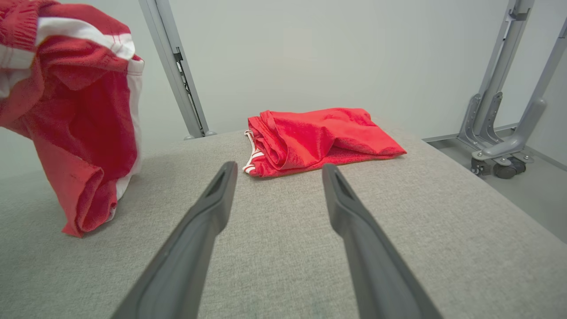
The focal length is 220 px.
What's the depth to the folded red garment at (319, 138)?
Answer: 28.8 centimeters
Report the depth value at the spot at pixel (203, 213).
Answer: 7.5 centimeters
Could you work out the distance between the spot at pixel (154, 44) and the folded red garment at (319, 138)?
Answer: 54.2 centimeters
Work out how far the spot at pixel (154, 44) is from the camera's viewpoint.
Answer: 55.8 centimeters
Need the closer of the spot at pixel (394, 48) and the spot at pixel (357, 227) to the camera.
Answer: The spot at pixel (357, 227)
Checking: how far is the spot at pixel (274, 127) from my camera right now?
Answer: 31.2 centimeters
Depth of the spot at pixel (246, 189) from the viewer?
Answer: 26.3 centimeters
